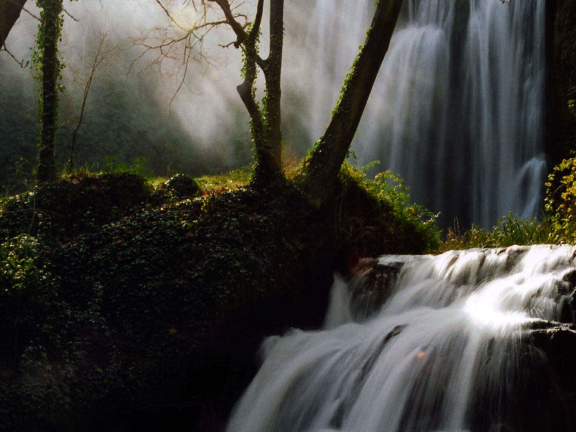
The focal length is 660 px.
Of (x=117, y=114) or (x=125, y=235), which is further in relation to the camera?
(x=117, y=114)

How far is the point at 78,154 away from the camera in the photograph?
22.3m

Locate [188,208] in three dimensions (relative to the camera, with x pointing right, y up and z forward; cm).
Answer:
(-149, 11, 1002)

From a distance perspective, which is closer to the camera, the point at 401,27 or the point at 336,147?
the point at 336,147

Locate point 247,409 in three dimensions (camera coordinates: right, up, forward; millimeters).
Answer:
(-465, -2252, 7859)

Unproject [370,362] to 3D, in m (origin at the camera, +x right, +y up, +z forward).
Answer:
(0.92, -1.62, 7.38)

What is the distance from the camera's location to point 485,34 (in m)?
16.4

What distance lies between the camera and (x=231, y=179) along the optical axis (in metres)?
12.6

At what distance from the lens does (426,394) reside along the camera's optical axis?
6.56 meters

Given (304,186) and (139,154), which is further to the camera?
(139,154)

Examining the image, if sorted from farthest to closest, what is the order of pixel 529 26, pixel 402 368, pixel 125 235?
1. pixel 529 26
2. pixel 125 235
3. pixel 402 368

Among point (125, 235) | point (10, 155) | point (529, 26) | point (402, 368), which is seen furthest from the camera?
point (10, 155)

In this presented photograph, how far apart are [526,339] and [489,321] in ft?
2.28

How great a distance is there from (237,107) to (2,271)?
16.1 meters

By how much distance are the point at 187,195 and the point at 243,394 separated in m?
4.08

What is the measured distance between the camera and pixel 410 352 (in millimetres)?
7087

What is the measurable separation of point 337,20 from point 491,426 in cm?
1578

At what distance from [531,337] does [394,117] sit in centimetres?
1225

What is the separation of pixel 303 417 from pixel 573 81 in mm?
11652

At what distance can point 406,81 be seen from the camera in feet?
57.6

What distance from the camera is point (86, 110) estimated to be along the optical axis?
74.5ft

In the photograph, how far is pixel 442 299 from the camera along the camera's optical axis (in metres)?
8.49

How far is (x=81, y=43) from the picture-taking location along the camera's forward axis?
964 inches
